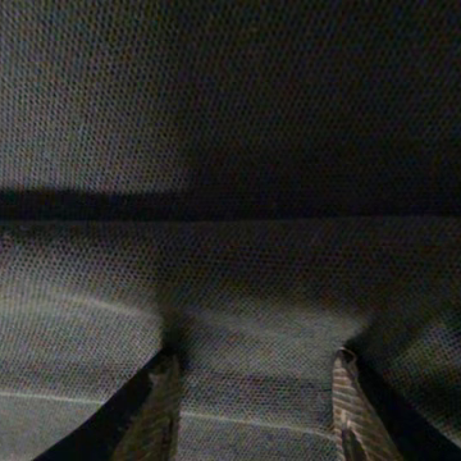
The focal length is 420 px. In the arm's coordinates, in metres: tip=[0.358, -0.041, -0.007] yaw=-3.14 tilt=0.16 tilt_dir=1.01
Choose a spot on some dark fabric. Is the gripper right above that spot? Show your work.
Dark fabric: at (190, 159)
Spot straight below the gripper: (256, 365)
Offset right in the picture: about -0.013 m
Offset up in the picture: about 0.049 m
Picture right, in the arm's axes = (cos(yaw), sin(yaw)) = (cos(-3.14), sin(-3.14)) = (-1.000, -0.002)
Picture up, in the arm's axes = (-sin(yaw), cos(yaw)) = (0.002, -1.000)
Move = offset right * picture right + offset up * picture up = -0.013 * (-1.000, -0.002) + 0.049 * (0.002, -1.000) = (0.013, -0.049) m
Target = tip + move = (0.358, -0.041) + (0.013, -0.049) = (0.371, -0.090) m
Distance to move = sqrt(0.013^2 + (-0.049)^2) = 0.051 m
Lined up (within 0.02 m)? 0.051 >= 0.02, so no
